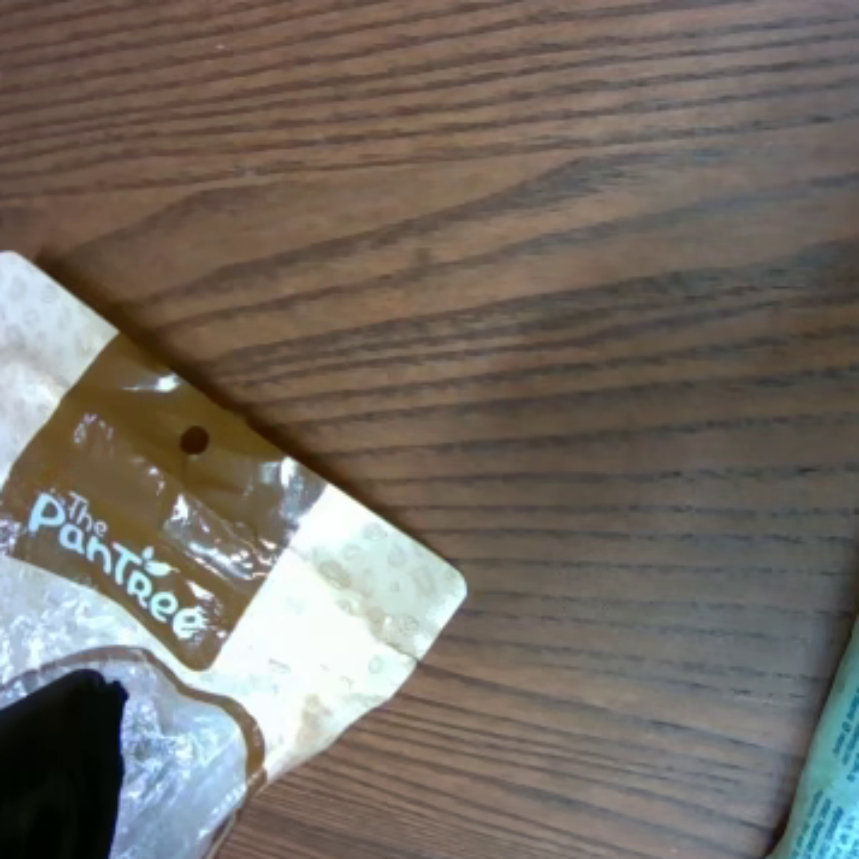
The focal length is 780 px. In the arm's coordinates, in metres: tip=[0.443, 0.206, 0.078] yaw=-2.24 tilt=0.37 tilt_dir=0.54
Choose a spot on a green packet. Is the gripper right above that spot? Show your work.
Green packet: pixel (855, 809)
Spot straight below the gripper: (669, 485)
Offset right in the image ≈ 0.044 m
Offset up in the image ≈ -0.052 m
Image right, in the arm's axes = (cos(yaw), sin(yaw)) = (cos(-2.24), sin(-2.24)) = (-0.620, -0.784)
Image up, in the arm's axes = (-sin(yaw), cos(yaw)) = (0.784, -0.620)
Move = offset right × image right + offset up × image up = 0.044 × (-0.620, -0.784) + (-0.052) × (0.784, -0.620) = (-0.068, -0.002) m
Goal = tip + move = (0.443, 0.206) + (-0.068, -0.002) = (0.375, 0.204) m
Distance to move = √((-0.068)² + (-0.002)²) = 0.068 m
Lined up (within 0.02 m)? 0.068 ≥ 0.02, so no
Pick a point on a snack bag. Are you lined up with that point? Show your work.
Snack bag: pixel (169, 564)
Spot straight below the gripper: (669, 485)
Offset right in the image ≈ -0.130 m
Offset up in the image ≈ -0.035 m
Image right, in the arm's axes = (cos(yaw), sin(yaw)) = (cos(-2.24), sin(-2.24)) = (-0.620, -0.784)
Image up, in the arm's axes = (-sin(yaw), cos(yaw)) = (0.784, -0.620)
Move = offset right × image right + offset up × image up = -0.130 × (-0.620, -0.784) + (-0.035) × (0.784, -0.620) = (0.053, 0.124) m
Goal = tip + move = (0.443, 0.206) + (0.053, 0.124) = (0.496, 0.330) m
Distance to move = √(0.053² + 0.124²) = 0.135 m
Lined up (within 0.02 m)? 0.135 ≥ 0.02, so no
